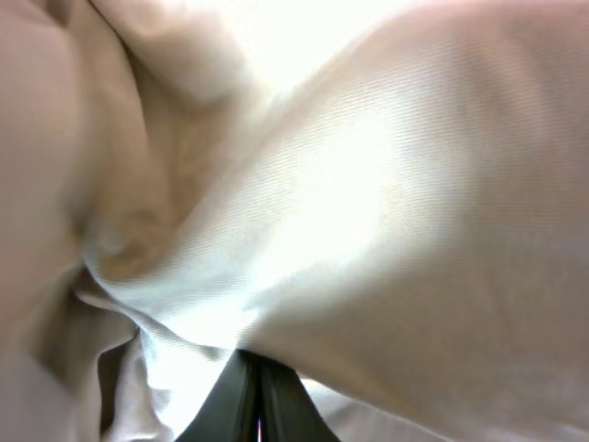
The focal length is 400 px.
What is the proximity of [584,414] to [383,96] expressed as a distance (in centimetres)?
9.3

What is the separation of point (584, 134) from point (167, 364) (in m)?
0.115

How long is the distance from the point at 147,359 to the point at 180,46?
0.283ft

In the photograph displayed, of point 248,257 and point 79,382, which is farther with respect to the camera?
point 79,382

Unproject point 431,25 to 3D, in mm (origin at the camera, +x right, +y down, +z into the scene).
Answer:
(29, -42, 89)

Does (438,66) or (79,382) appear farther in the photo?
(79,382)

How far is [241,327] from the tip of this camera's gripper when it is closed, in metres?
0.012

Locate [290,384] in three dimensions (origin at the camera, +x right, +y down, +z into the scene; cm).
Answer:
(-0.1, 2.9, 7.1)

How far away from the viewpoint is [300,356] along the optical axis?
0.336 feet

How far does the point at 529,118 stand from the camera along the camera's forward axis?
91 mm

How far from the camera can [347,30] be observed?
9.3 cm

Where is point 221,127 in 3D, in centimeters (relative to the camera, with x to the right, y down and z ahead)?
(-1.9, -2.4, 10.1)

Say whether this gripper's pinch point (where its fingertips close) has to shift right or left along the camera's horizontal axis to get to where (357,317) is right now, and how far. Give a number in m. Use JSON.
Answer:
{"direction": "right", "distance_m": 0.025}

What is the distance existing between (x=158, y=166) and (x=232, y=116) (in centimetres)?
2.5

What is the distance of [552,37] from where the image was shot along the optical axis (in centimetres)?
8.7

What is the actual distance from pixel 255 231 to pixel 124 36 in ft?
0.200

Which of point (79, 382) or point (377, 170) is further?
point (79, 382)

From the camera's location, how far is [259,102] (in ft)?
0.324

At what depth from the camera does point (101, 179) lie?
0.104m

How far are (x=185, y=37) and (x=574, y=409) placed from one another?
13.4cm

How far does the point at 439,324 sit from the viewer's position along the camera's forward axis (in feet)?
0.340

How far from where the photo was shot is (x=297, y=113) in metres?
0.093

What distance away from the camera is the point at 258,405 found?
0.248ft

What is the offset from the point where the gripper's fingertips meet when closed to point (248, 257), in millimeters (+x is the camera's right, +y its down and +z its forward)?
(-2, -26, 2)
